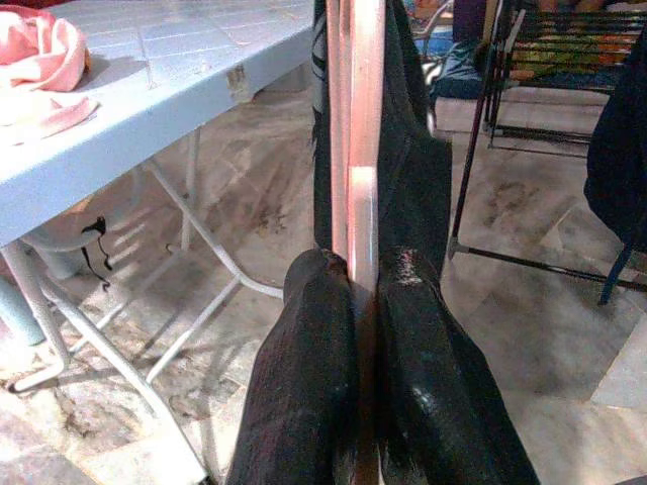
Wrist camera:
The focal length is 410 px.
Prompt: Measure how far the pink bar at <362, 203> and pixel <401, 331> are from each other. [meters] Number only.
Response: 0.027

Prompt: Measure how far pixel <408, 252> and pixel <365, 353> are from each other. [meters] Number only.
Response: 0.023

Prompt: Measure how far pixel <24, 458> and pixel <30, 384> are from each other. [meters] Number only.
Response: 0.170

Prompt: Measure how far pixel <614, 333> and pixel <550, 296> are from each other. [meters] Number only.
Response: 0.158

Prompt: For this image, determine the depth of the pink bar at <362, 203>. [meters] Number only.
Response: 0.079

Prompt: pixel <401, 331> or pixel <24, 458> nearer to camera
Response: pixel <401, 331>

Prompt: What distance is pixel <614, 333> from the camera at? [meters] Number only.
Response: 0.964

